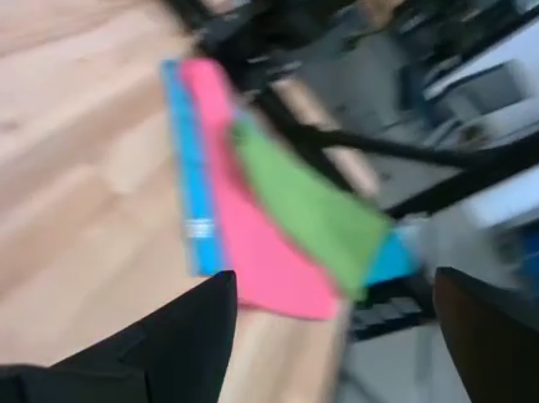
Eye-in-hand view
In the gripper's forward direction, the gap from the tips to the cloth at (283, 282) measures 341 millimeters.
From the hand's current position, the cloth at (283, 282) is to the left.
